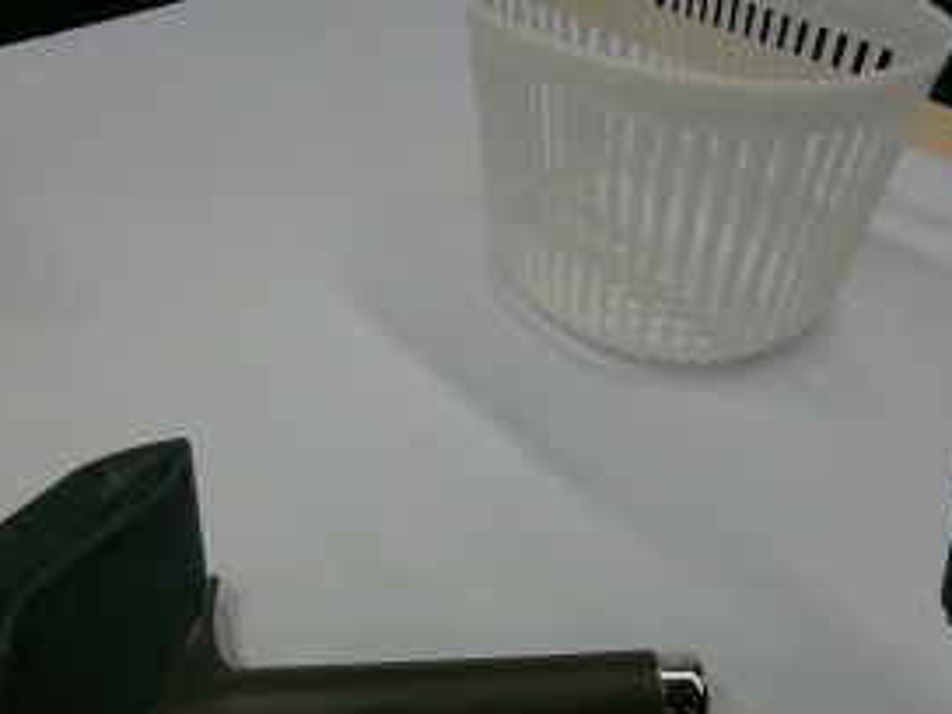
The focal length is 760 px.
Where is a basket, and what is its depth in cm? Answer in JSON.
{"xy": [701, 173], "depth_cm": 18.6}
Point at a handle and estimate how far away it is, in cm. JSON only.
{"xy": [467, 698], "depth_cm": 15.2}
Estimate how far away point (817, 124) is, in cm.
17.4
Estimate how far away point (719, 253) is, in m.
0.209
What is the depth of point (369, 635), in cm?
18.3
